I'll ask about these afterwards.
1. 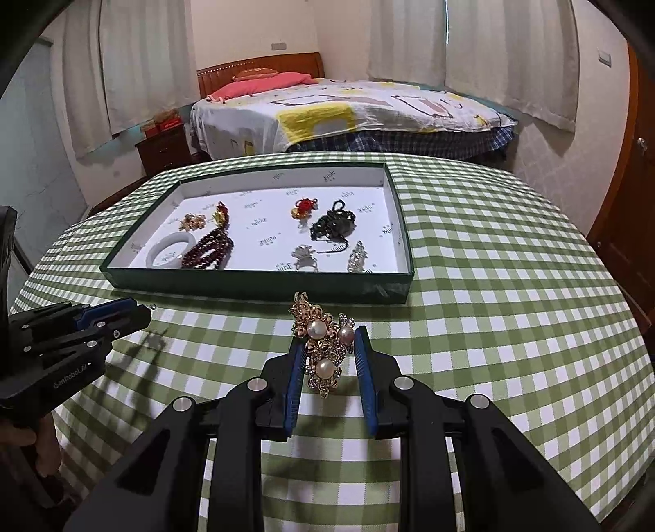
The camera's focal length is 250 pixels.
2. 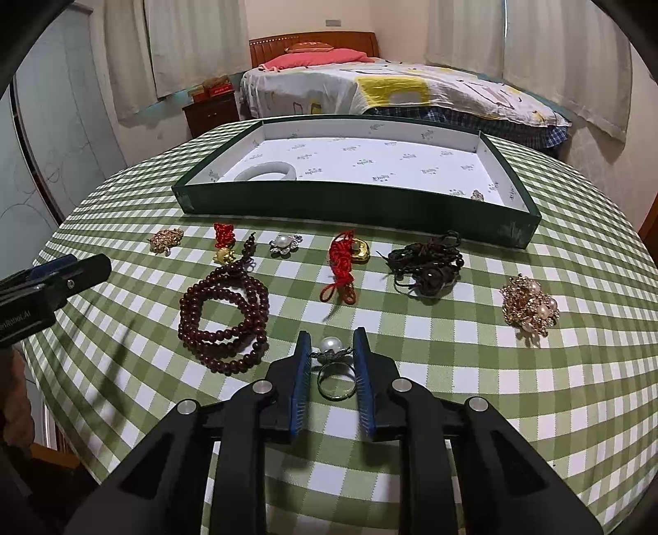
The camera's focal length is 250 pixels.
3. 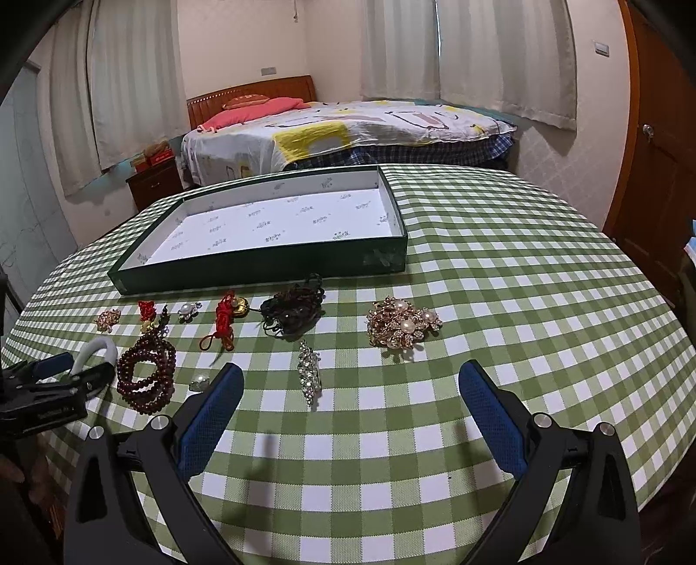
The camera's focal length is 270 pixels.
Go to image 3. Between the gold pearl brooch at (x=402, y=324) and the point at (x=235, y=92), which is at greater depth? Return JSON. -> {"value": "point at (x=235, y=92)"}
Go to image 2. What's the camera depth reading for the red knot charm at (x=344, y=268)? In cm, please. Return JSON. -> {"value_cm": 15.0}
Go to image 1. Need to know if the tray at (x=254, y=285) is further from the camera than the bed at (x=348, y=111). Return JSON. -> {"value": false}
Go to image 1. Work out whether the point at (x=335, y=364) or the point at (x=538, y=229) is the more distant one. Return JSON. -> {"value": "point at (x=538, y=229)"}
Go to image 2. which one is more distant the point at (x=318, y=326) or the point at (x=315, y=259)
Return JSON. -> {"value": "point at (x=315, y=259)"}
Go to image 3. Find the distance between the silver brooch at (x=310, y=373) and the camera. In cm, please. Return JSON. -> {"value_cm": 15.2}
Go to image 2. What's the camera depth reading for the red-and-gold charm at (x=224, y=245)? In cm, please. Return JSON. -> {"value_cm": 18.0}
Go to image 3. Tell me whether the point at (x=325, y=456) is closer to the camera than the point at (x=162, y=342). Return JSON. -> {"value": true}
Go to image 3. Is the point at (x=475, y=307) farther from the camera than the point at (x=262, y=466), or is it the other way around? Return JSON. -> {"value": "point at (x=475, y=307)"}
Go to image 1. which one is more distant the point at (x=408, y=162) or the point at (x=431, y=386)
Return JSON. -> {"value": "point at (x=408, y=162)"}
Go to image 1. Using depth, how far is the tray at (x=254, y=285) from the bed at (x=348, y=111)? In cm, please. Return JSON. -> {"value_cm": 58.9}
